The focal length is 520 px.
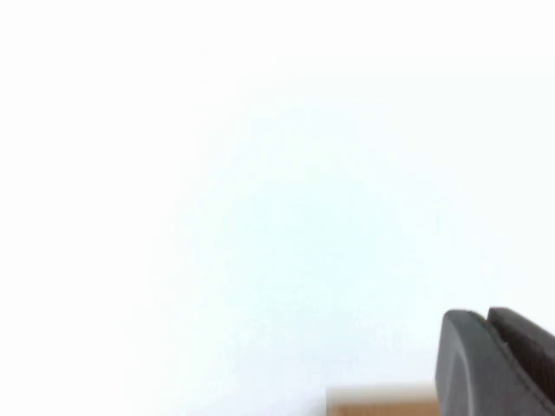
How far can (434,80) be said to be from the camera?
1.920 feet

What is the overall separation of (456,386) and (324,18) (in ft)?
1.760

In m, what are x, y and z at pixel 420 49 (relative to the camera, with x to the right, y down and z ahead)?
(0.161, -0.182, 0.581)

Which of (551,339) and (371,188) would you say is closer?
(551,339)

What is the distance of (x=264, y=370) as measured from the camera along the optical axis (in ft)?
2.035

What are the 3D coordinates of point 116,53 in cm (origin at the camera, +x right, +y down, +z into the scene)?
(-17.1, -17.6, 57.3)

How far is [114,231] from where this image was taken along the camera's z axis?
594 millimetres

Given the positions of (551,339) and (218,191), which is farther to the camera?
(218,191)

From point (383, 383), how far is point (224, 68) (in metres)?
0.411

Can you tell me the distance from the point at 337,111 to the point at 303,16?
0.110m

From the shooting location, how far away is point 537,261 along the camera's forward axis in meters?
0.619

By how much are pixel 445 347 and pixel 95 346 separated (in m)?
0.567

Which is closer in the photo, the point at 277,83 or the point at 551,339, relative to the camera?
the point at 551,339

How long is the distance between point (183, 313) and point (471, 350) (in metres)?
0.544

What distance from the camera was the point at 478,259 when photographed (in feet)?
2.019

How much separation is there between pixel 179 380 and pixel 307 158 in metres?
0.300

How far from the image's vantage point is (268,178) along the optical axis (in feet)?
1.952

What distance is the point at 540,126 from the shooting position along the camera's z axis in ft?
1.956

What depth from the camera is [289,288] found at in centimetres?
61.3

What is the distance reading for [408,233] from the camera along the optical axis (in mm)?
609

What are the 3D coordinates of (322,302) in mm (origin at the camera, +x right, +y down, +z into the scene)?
(56, 104, 616)
